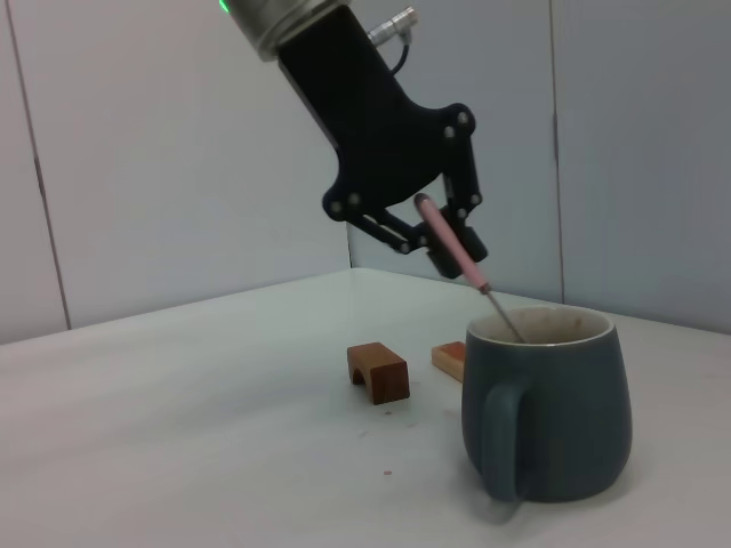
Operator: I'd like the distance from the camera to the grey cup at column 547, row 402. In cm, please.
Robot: 35.0 cm from the camera.
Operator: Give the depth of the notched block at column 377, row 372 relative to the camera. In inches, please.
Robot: The notched block at column 377, row 372 sits about 20.2 in away.
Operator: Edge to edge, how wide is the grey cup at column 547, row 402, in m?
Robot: Best guess: 0.087 m.
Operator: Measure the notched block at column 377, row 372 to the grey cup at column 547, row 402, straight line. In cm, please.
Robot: About 18.5 cm, straight-line.
